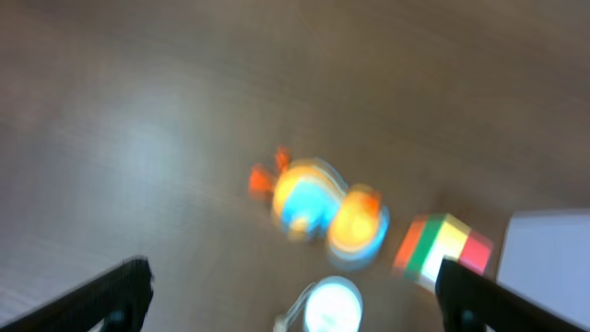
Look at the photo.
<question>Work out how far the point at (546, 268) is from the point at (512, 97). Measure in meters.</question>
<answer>0.206</answer>
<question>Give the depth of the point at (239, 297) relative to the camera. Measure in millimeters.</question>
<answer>257</answer>
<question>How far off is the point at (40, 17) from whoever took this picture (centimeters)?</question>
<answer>28.6</answer>
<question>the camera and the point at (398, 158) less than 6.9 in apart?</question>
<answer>no</answer>
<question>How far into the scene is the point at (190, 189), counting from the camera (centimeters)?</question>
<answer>27.1</answer>
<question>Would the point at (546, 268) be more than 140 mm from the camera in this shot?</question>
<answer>yes</answer>
